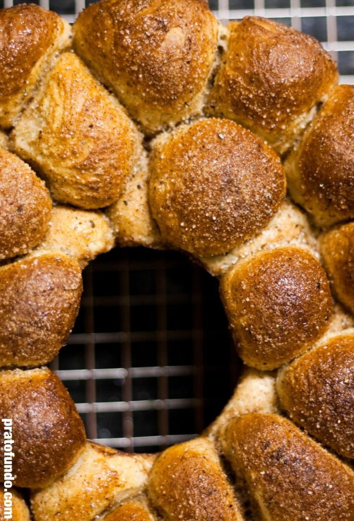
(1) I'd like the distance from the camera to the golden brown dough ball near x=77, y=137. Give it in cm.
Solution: 28.2 cm
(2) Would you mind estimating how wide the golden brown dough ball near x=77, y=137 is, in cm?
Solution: 3.7 cm
